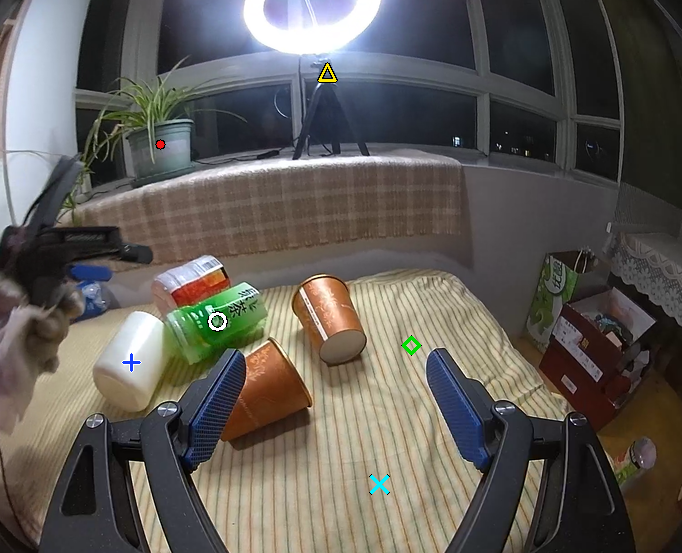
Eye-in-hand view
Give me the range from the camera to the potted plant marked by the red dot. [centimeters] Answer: 40.0
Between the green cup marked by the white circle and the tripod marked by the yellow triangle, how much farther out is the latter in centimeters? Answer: 10.9
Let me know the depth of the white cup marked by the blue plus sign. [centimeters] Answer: 20.2
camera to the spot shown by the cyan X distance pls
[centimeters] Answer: 16.7
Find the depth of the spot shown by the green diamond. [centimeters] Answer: 30.5
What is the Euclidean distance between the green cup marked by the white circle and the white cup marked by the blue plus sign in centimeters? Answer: 11.0
